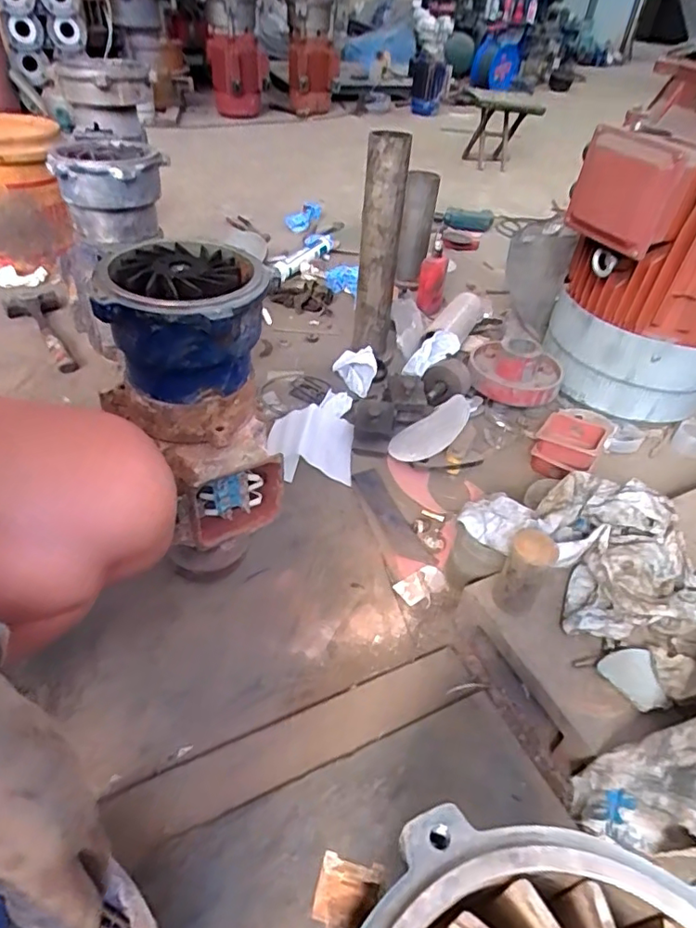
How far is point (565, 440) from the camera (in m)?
0.97
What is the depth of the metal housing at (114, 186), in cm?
87.6
